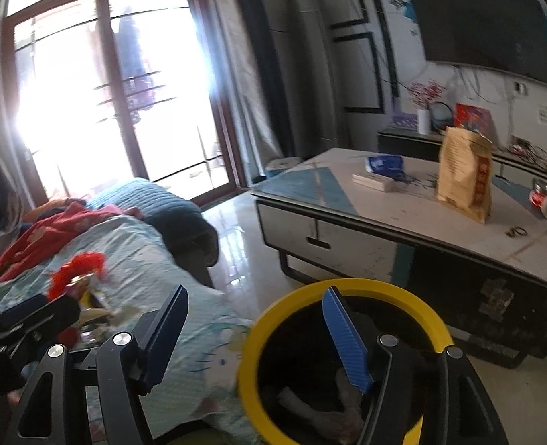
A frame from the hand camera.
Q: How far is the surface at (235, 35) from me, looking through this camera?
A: Approx. 151.0 cm.
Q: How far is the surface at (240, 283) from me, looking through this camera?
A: Approx. 120.0 cm.
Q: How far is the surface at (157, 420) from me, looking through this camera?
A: Approx. 16.8 cm.
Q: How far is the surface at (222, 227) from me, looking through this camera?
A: Approx. 177.1 cm.
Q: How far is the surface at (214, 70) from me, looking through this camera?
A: Approx. 177.9 cm.
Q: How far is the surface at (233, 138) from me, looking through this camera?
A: Approx. 209.3 cm.
